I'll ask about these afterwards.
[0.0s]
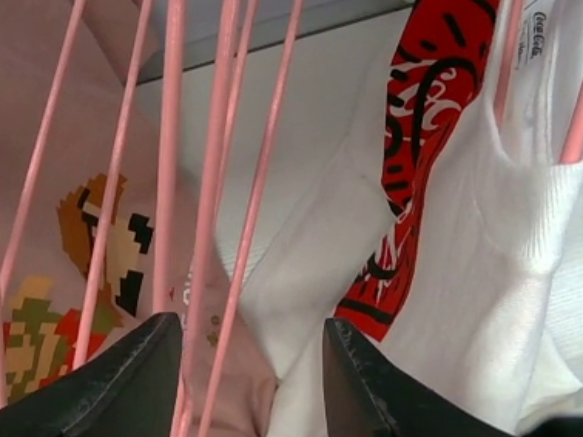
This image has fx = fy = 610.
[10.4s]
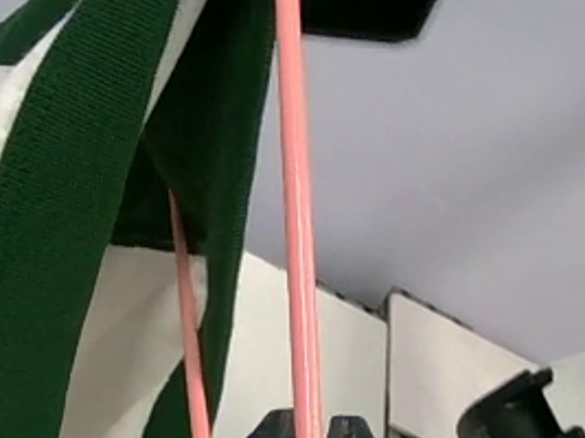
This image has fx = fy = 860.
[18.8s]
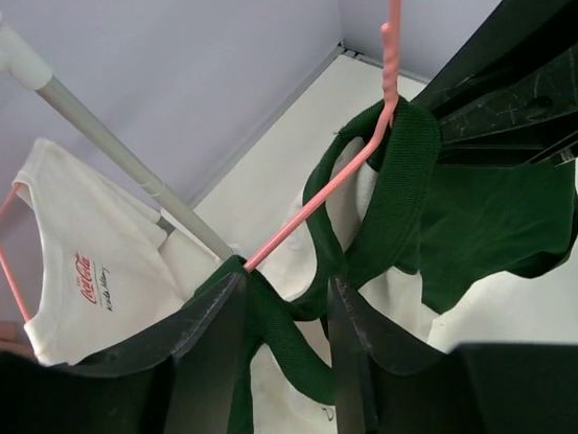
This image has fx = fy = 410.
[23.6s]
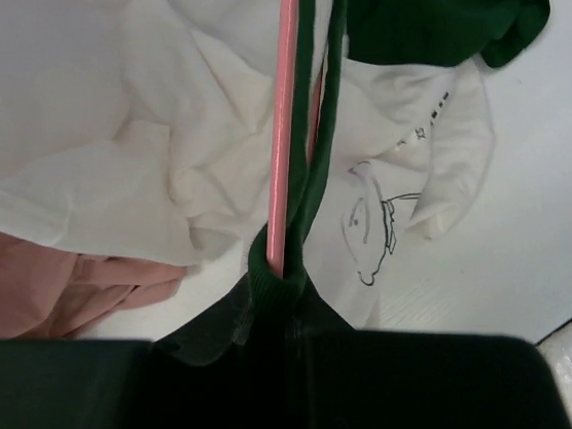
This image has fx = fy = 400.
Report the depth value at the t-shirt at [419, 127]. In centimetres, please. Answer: 36.6 cm or so.
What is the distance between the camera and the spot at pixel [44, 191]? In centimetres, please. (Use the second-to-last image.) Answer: Roughly 45.4 cm.
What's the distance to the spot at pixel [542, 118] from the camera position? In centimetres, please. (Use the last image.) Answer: Its depth is about 39.7 cm.
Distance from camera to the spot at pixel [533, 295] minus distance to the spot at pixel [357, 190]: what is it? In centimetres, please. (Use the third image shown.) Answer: Roughly 38.1 cm farther from the camera.
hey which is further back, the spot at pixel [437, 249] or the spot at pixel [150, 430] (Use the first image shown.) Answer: The spot at pixel [437, 249] is the more distant one.
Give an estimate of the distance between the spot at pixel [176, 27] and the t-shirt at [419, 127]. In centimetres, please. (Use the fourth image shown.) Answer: The distance is about 26.3 cm.
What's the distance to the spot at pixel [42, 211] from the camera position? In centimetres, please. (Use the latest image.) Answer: 22.8 cm, roughly.
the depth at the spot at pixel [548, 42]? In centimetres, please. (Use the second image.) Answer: About 68.6 cm.
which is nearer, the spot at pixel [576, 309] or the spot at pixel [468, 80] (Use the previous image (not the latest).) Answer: The spot at pixel [468, 80] is closest.
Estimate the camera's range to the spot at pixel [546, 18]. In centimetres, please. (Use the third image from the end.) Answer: 67.6 cm from the camera.
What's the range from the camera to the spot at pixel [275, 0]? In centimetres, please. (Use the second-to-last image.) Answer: The camera is 74.4 cm from the spot at pixel [275, 0].
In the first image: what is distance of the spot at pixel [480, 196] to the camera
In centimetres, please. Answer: The camera is 19.9 cm from the spot at pixel [480, 196].
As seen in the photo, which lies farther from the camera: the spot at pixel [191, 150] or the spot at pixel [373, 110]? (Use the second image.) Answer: The spot at pixel [373, 110] is further away.
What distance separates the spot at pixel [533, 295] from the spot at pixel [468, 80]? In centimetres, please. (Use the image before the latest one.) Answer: Just about 51.8 cm.
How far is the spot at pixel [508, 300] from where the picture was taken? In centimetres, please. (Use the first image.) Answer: 15.4 cm.
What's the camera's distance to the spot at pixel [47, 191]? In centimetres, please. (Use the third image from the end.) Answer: Somewhere near 17.2 cm.
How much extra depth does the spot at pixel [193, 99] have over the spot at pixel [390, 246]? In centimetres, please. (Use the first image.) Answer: That's about 9.9 cm.
